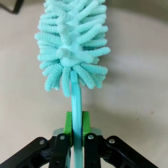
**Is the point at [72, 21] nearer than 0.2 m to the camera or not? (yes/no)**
yes

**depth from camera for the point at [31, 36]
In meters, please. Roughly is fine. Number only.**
0.22

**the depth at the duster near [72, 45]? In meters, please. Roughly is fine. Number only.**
0.10

